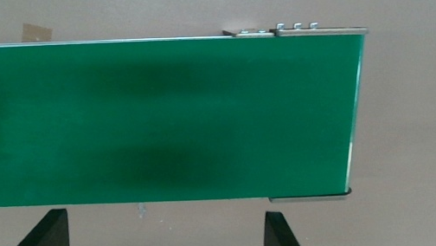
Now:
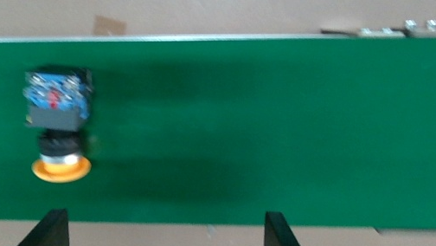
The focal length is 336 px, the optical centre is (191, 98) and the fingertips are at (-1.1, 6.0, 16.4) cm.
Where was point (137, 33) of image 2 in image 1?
[60, 38]
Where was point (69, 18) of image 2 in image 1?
out of view
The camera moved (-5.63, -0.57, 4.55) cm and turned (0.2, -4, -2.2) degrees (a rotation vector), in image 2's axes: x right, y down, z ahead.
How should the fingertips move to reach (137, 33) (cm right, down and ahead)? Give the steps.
Match in image 1: (60, 38)
Lens distortion: small
Without the rotation = (60, 38) rotated by (-0.2, 4, 2.2) degrees = (89, 36)
Disparity in x = 89 − 137 = -48 px
Pixels from centre = 89 − 191 = -102 px
Depth = (focal length × move right − pixels from centre × move ahead) ÷ disparity = (336 × (-5.63) − (-102) × 4.55) ÷ (-48) = (-1891.68 − (-464.1)) ÷ (-48) = -1427.58 ÷ (-48) = 29.7 cm
Right of the camera = (x − centre x) × depth ÷ focal length = (137 − 191) × 29.7 ÷ 336 = -4.8 cm
Down from the camera = (y − centre y) × depth ÷ focal length = (33 − 98) × 29.7 ÷ 336 = -5.7 cm
From the fingertips = (right, down, depth) − fingertips = (-4.8, -5.7, 29.7) − (-1.1, 6.0, 16.4) = (-3.7, -11.7, 13.3) cm
Would the fingertips close on that exact spot? no
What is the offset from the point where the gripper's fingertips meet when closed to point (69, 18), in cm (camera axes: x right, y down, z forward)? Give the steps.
Match in image 1: out of view, so can't triangulate
Depth ≈ 30.3 cm
Right of the camera = (x − centre x) × depth ÷ focal length = (69 − 191) × 30.3 ÷ 336 = -11.0 cm
Down from the camera = (y − centre y) × depth ÷ focal length = (18 − 98) × 30.3 ÷ 336 = -7.2 cm
From the fingertips = (right, down, depth) − fingertips = (-11.0, -7.2, 30.3) − (-1.1, 6.0, 16.4) = (-9.9, -13.2, 13.9) cm
Would the fingertips close on that exact spot? no
